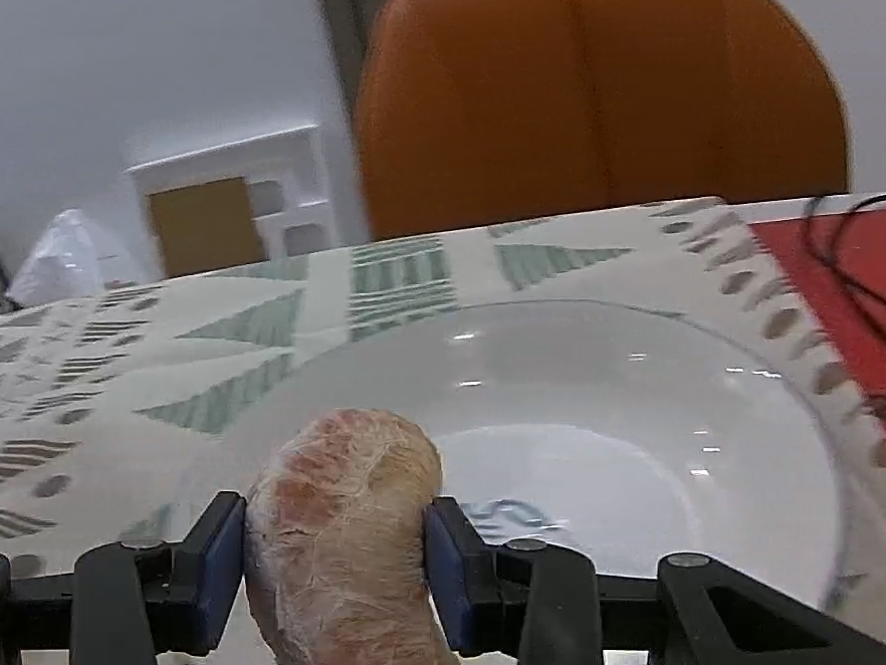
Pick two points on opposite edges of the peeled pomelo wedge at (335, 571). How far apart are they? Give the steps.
Real size ≈ 2.8 cm
Opposite edges: (247, 584), (422, 560)
Size in pixels = √((422 − 247)² + (584 − 560)²) = 177 px
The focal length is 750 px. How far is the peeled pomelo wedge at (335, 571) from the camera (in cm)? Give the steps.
Depth = focal length × real size ÷ size in pixels = 750 × 2.8 ÷ 177 = 11.9 cm
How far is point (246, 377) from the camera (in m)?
0.367
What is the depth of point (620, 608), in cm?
8.6
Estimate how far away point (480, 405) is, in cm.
29.0
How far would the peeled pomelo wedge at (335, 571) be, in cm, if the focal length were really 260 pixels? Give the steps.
Depth = focal length × real size ÷ size in pixels = 260 × 2.8 ÷ 177 = 4.1 cm
